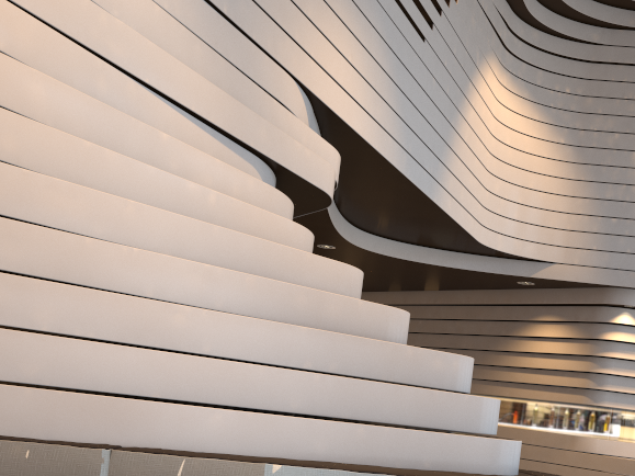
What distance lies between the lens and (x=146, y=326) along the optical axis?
11.4 ft

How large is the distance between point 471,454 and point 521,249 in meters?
6.33

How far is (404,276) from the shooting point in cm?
1155

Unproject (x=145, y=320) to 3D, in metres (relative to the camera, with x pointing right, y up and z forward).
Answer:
(-0.62, -0.30, 3.47)

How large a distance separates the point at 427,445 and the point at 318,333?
657mm

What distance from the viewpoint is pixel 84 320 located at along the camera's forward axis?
3329 mm

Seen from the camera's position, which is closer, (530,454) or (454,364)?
(454,364)

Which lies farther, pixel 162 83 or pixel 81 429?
pixel 162 83

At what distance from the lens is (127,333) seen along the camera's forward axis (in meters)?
3.42

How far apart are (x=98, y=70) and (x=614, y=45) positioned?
26.2 ft

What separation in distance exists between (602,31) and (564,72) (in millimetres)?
585

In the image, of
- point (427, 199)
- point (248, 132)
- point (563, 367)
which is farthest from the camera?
point (563, 367)

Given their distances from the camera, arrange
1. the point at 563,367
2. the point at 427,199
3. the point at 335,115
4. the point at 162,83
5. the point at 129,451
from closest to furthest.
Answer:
the point at 129,451
the point at 162,83
the point at 335,115
the point at 427,199
the point at 563,367

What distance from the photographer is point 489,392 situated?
11771 millimetres

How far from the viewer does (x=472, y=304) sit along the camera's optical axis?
12.0 meters

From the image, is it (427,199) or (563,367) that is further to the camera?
(563,367)

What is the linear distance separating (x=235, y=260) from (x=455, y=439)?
1.20m

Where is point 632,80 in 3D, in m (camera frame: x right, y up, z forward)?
(3.32, 1.63, 10.52)

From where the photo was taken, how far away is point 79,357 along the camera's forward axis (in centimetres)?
328

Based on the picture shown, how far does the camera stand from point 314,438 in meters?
3.65

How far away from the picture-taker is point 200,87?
4456mm

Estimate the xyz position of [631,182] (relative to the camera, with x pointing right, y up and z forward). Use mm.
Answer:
(3295, 571, 10331)

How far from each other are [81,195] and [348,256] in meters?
7.12
